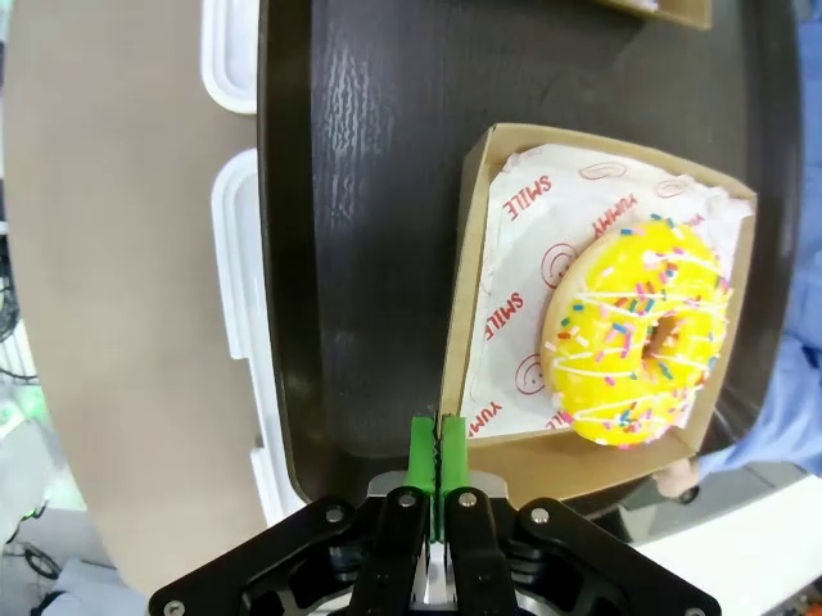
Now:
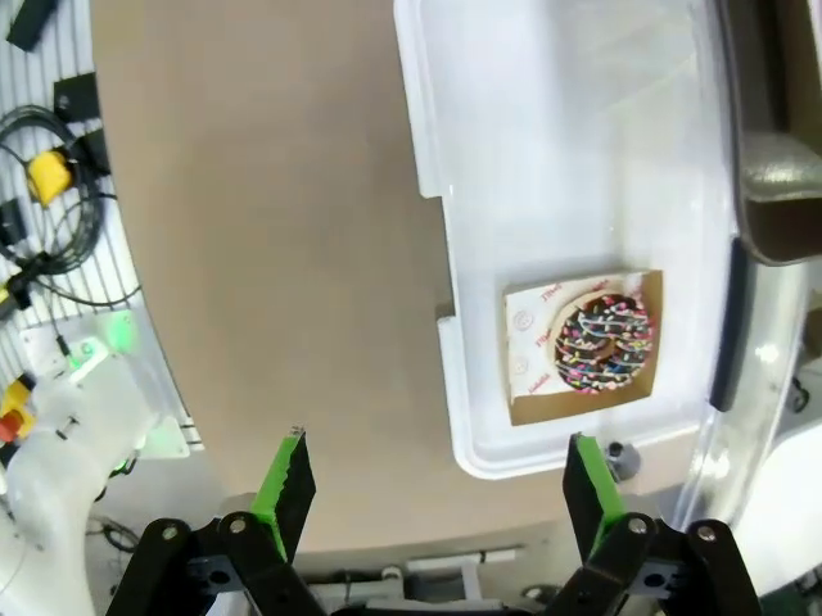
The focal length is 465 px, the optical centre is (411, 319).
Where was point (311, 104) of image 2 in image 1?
[156, 270]
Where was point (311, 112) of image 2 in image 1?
[156, 276]
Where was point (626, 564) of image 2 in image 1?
on the gripper
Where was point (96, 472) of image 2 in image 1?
[9, 519]
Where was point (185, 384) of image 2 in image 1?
[73, 464]
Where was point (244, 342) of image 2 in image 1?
[114, 441]
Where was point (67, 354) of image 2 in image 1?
out of view
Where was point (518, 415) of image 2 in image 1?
hidden
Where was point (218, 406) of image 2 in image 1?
[98, 484]
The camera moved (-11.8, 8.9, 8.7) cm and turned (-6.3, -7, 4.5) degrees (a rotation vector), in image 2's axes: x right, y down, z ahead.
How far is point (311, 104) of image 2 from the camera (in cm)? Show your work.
Match in image 1: (156, 270)
Lens distortion: too large to triangulate
Depth ~ 31.9 cm
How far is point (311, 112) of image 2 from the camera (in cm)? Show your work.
Match in image 1: (156, 276)
Lens distortion: too large to triangulate
Depth ~ 32.1 cm
